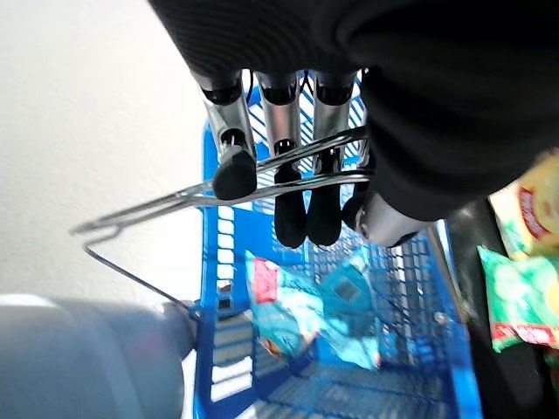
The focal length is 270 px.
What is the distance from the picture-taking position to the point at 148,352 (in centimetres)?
16.3

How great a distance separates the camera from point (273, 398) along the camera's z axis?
33.3cm

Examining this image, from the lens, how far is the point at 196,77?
91mm

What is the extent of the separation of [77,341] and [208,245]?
0.191m

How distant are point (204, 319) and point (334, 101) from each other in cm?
26.4

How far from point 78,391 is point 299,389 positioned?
0.922 ft

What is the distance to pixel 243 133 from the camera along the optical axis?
115 mm

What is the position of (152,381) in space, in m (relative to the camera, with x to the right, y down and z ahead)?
(-0.076, 0.089, 0.156)

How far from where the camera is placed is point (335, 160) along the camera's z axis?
12.7 centimetres

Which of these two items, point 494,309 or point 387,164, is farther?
point 494,309

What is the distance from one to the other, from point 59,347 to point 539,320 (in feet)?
1.530

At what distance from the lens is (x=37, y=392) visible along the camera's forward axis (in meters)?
0.110

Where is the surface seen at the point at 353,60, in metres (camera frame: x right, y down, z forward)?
(0.015, -0.036, 0.060)

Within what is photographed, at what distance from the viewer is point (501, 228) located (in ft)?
1.257

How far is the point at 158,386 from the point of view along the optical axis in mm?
159

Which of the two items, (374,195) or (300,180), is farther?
(300,180)

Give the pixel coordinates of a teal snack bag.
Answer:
[332, 314]

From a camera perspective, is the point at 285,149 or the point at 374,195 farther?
the point at 285,149
